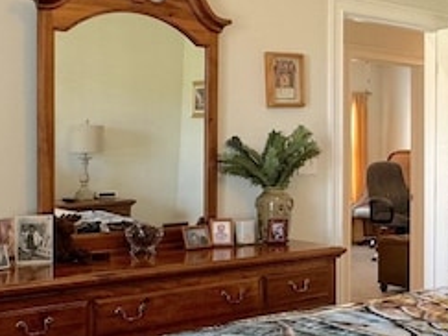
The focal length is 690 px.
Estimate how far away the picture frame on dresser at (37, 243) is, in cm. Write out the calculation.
Edges: (35, 214), (34, 266)
Physical size: about 19.2 cm
Size in the image = sqrt((35 - 34)^2 + (266 - 214)^2) = 52 px
Distance from the camera = focal length * physical size / size in the image = 690 * 19.2 / 52 = 254.8 cm
